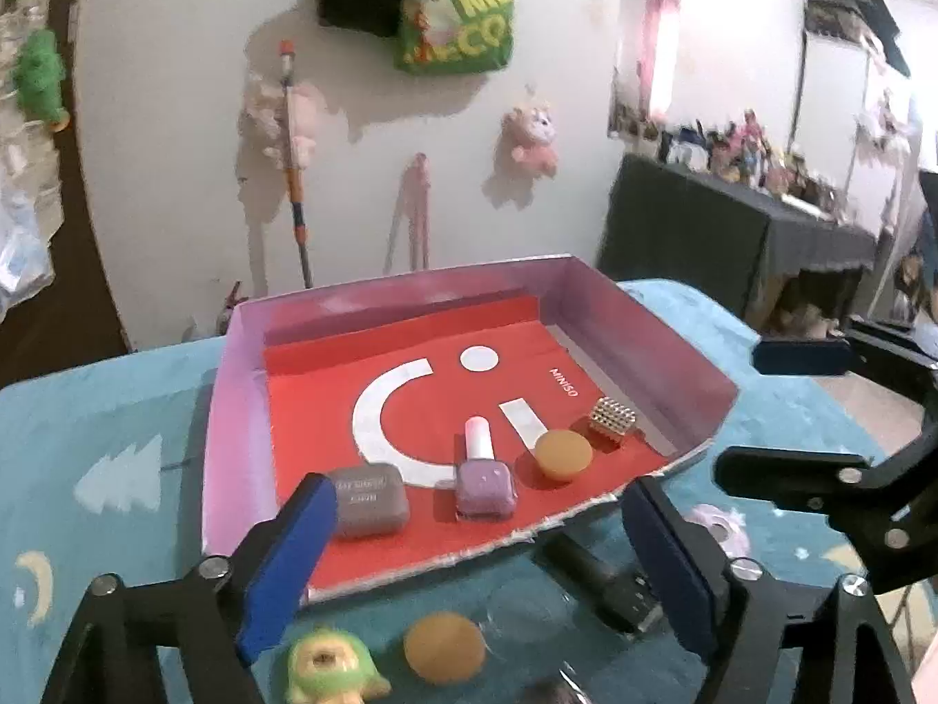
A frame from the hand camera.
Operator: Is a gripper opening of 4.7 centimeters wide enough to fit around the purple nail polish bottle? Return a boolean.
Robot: true
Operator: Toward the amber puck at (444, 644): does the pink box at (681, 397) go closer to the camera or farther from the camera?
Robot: closer
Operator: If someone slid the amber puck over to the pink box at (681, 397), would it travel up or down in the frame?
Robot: up
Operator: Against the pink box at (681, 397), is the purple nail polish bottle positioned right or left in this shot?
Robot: left
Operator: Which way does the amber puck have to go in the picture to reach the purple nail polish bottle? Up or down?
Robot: up
